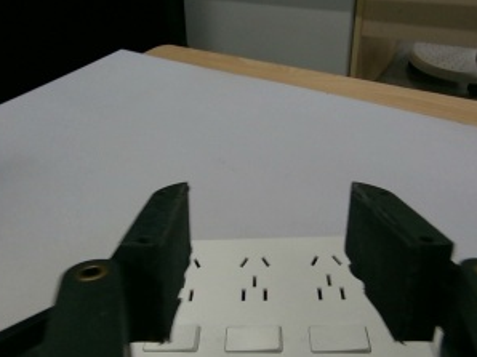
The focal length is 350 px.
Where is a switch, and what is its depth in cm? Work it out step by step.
Position in the image: (333, 338)
Edge pixels: (311, 339), (367, 339)
Apparent size = 367 - 311 = 56 px
Real size ≈ 2.8 cm
Depth = focal length * real size / apparent size = 350 * 2.8 / 56 = 17.5 cm
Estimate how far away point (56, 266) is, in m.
0.263
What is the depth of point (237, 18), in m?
1.568
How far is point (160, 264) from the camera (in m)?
0.072
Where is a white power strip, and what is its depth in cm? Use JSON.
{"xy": [279, 317], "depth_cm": 18.9}
